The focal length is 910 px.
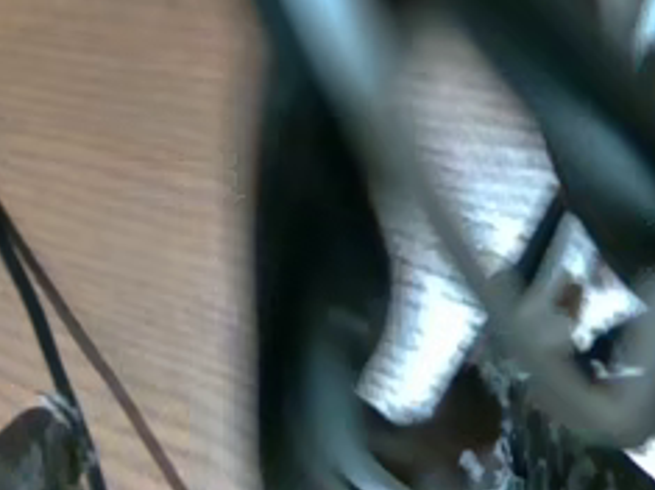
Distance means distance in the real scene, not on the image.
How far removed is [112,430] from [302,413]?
6.5 cm

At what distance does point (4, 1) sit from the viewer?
9.03 inches

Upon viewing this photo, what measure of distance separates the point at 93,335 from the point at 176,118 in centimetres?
7.0

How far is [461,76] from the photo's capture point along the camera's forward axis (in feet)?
0.582

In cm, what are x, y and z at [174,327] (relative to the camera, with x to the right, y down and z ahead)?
(-3.9, 2.1, 23.2)

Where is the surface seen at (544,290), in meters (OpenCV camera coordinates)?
(0.041, 0.008, 0.178)

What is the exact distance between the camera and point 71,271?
9.62 inches

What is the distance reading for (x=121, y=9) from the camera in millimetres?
212

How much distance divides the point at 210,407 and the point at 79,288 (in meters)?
0.049

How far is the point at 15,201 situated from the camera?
24.7 cm

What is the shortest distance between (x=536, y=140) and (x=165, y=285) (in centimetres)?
10.3

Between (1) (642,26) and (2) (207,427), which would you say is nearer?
(1) (642,26)

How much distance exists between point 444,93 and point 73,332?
0.129 metres

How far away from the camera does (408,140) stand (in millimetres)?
186

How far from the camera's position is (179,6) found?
8.04 inches

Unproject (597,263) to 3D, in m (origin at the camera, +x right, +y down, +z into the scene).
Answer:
(0.050, 0.003, 0.174)

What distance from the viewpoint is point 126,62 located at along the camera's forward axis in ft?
0.709

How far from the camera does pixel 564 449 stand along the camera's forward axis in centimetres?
8.3

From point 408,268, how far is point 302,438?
0.180ft
